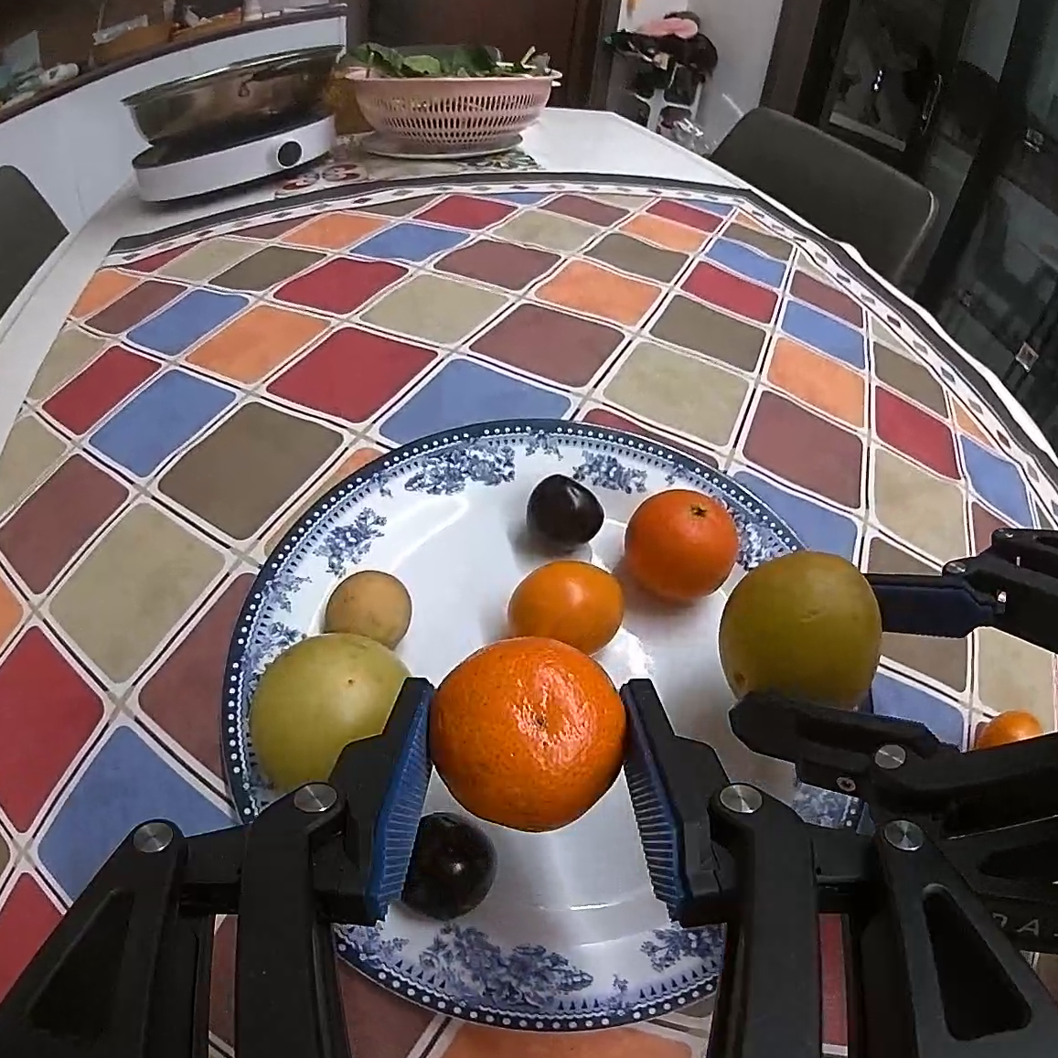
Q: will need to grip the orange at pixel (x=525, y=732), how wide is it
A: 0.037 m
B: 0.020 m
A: A
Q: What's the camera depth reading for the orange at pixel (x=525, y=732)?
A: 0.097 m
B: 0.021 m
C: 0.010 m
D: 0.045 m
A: A
